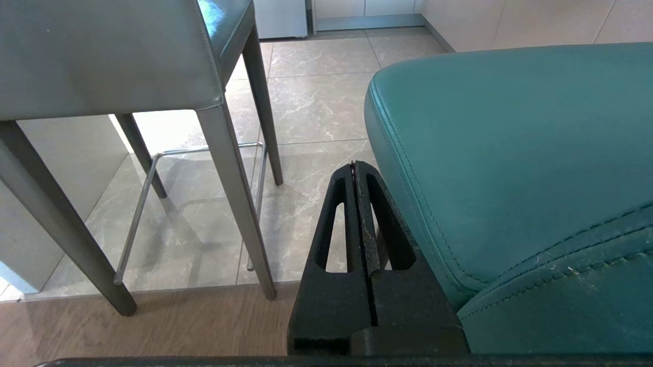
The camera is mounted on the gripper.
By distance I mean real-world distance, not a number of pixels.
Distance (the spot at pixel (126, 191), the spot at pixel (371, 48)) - 150 centimetres
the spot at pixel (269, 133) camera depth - 96 centimetres
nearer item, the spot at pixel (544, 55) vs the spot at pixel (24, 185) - the spot at pixel (544, 55)
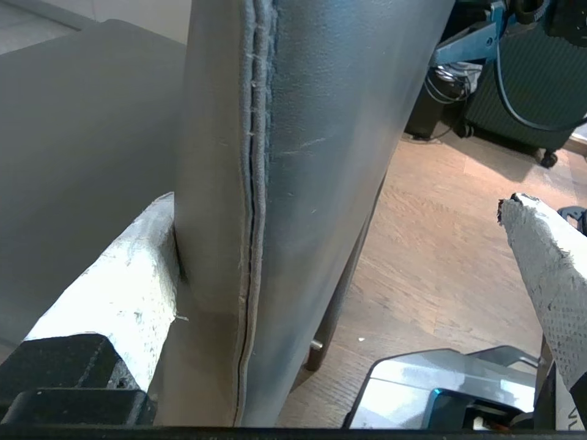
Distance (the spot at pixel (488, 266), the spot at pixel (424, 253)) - 22 centimetres
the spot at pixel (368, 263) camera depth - 118 centimetres
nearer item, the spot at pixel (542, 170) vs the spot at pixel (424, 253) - the spot at pixel (424, 253)
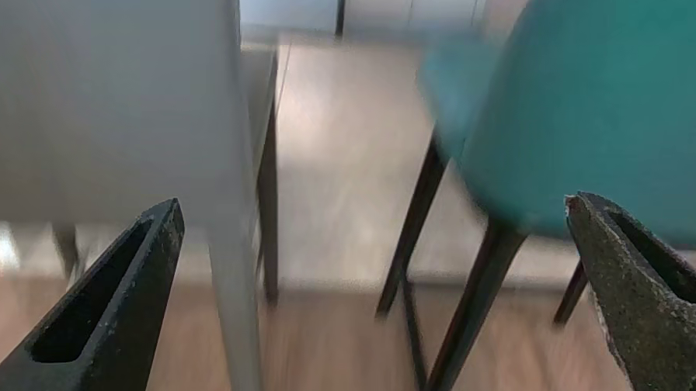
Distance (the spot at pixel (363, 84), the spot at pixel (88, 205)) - 177 centimetres
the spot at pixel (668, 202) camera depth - 44 centimetres
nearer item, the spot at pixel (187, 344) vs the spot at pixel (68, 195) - the spot at pixel (68, 195)
